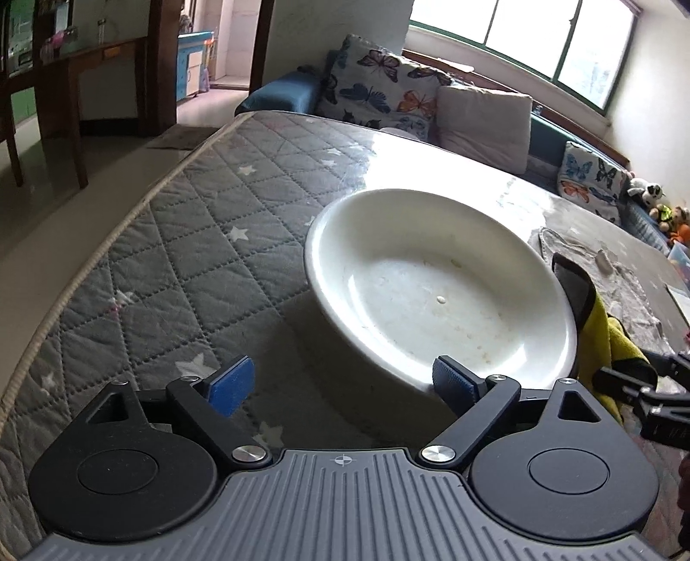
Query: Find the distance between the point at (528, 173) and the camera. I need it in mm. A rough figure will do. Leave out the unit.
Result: 1598
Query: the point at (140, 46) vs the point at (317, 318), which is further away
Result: point at (140, 46)
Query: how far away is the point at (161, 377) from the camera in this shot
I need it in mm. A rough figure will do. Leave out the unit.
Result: 163
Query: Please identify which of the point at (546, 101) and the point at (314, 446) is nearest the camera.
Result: point at (314, 446)
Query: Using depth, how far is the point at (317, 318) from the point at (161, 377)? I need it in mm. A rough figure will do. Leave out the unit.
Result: 110
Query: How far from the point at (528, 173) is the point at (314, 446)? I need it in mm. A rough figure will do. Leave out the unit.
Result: 1959
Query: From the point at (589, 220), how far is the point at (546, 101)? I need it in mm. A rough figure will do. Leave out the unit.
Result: 2200
